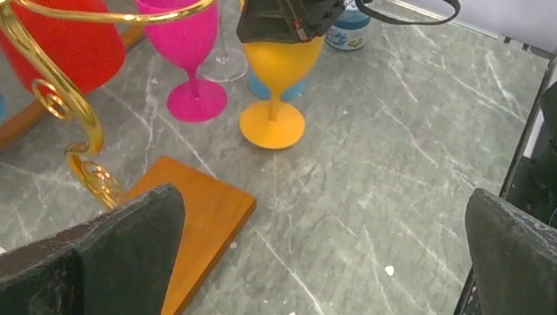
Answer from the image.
how much farther is the spot at pixel (x=432, y=136) compared to the spot at pixel (x=482, y=219)
(Unit: inches) A rough figure will do.

about 18 inches

From this vantage point, how far off is the spot at pixel (x=324, y=187)? (Unit: inches) A rough figure will do.

about 22 inches

Along the viewing direction, how far away is the spot at pixel (x=305, y=298)? (Unit: inches) A rough figure will do.

about 19 inches

I need to know if the spot at pixel (x=401, y=208) is closer than 38 inches to the camera. Yes or no?

yes

From the viewpoint of this shot, is the spot at pixel (x=214, y=147) under 50 inches away? Yes or no?

yes

Between the spot at pixel (x=214, y=147) and the spot at pixel (x=482, y=219), how far is it? (Unit: inches) A rough figure will do.

about 19 inches

Is the camera more than 9 inches away from the spot at pixel (x=32, y=256)? Yes or no?

no

